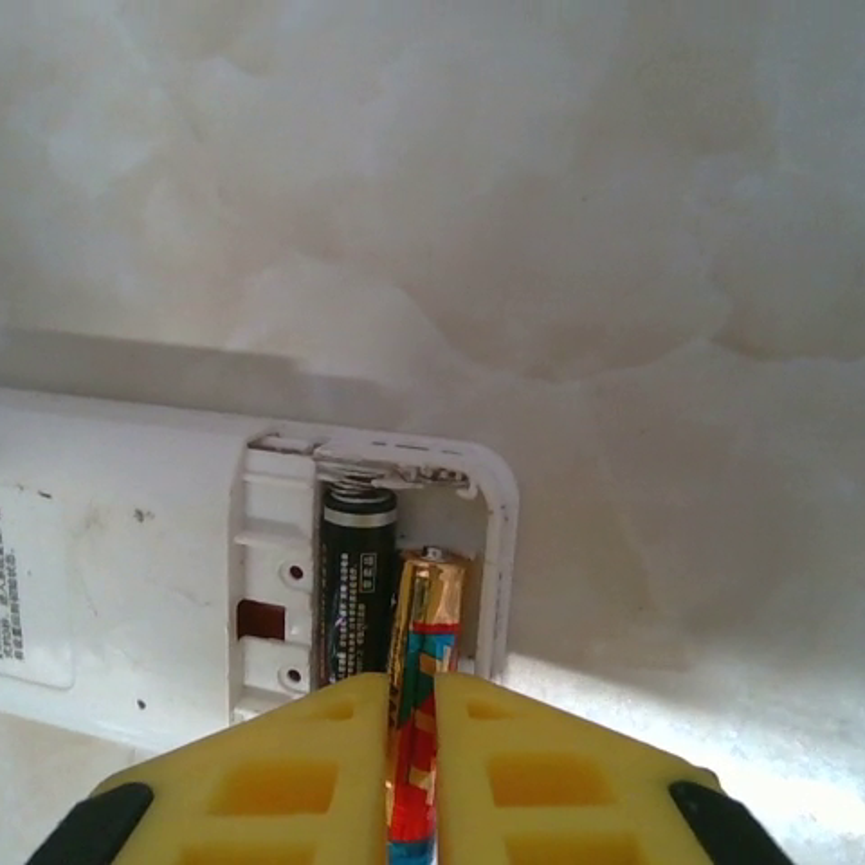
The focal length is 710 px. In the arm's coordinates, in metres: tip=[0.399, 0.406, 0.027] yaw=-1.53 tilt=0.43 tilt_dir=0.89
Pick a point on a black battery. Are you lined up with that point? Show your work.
Black battery: at (357, 518)
Spot straight below the gripper: (441, 660)
Gap right in the picture ≈ -0.008 m
Gap up in the picture ≈ 0.024 m
Picture right, in the arm's axes = (cos(yaw), sin(yaw)) = (cos(-1.53), sin(-1.53)) = (0.041, -0.999)
Picture up, in the arm's axes = (-sin(yaw), cos(yaw)) = (0.999, 0.041)
Move = gap right * picture right + gap up * picture up = -0.008 * (0.041, -0.999) + 0.024 * (0.999, 0.041) = (0.024, 0.009) m
Goal = tip + move = (0.399, 0.406) + (0.024, 0.009) = (0.423, 0.415) m
Distance to move = sqrt(0.024^2 + 0.009^2) = 0.026 m
Lined up (within 0.02 m)? 0.026 >= 0.02, so no
